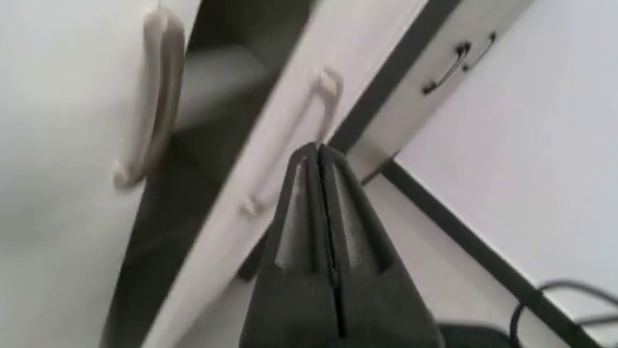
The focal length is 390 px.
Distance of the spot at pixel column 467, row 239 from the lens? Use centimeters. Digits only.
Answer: 147.2
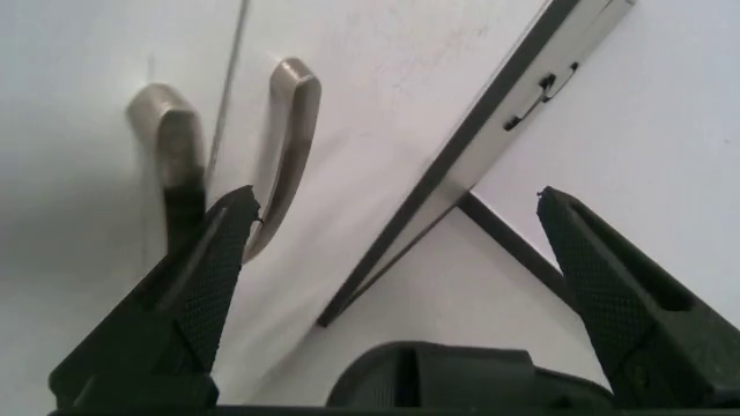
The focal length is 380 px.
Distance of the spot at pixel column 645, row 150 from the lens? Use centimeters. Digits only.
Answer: 107.0
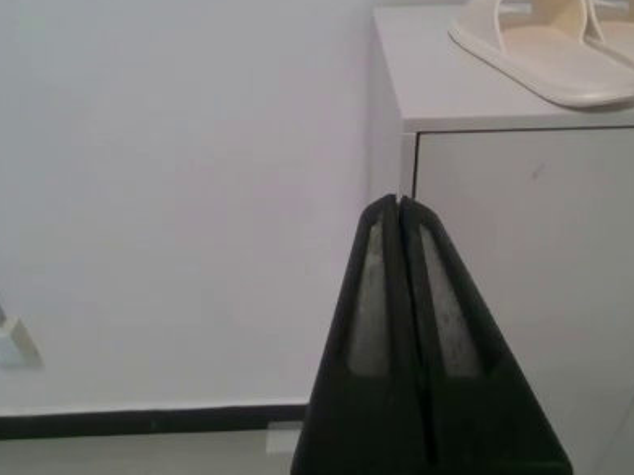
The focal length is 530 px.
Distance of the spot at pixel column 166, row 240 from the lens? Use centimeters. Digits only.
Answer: 63.6
